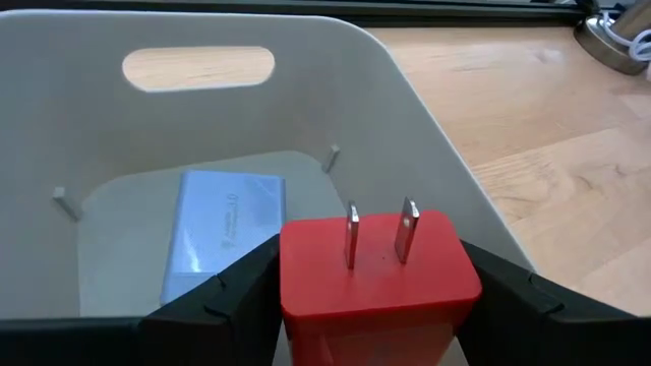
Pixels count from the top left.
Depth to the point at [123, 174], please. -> Roughly 161 millimetres.
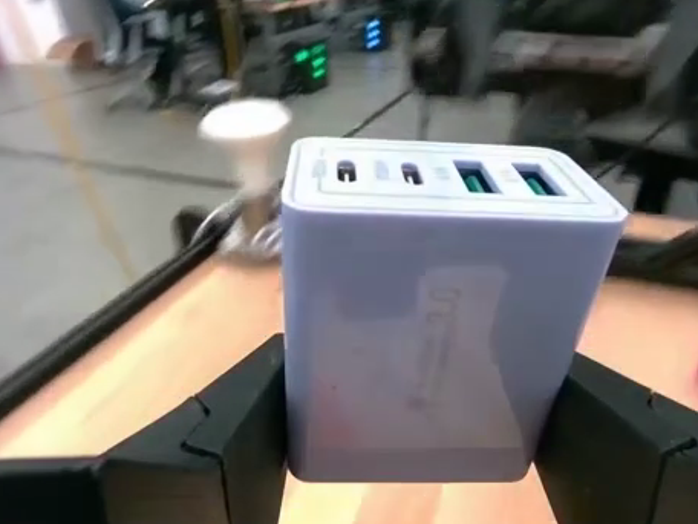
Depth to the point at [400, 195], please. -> Roughly 67 millimetres.
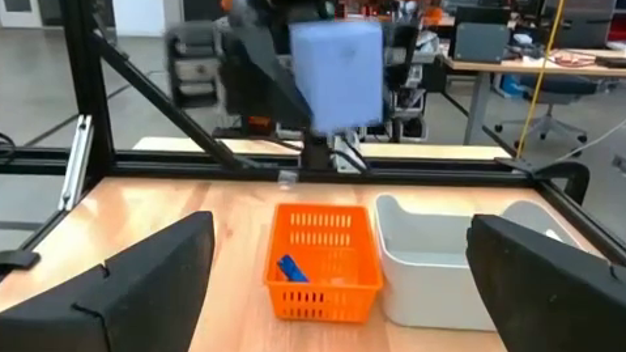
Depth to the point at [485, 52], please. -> Roughly 2145 millimetres.
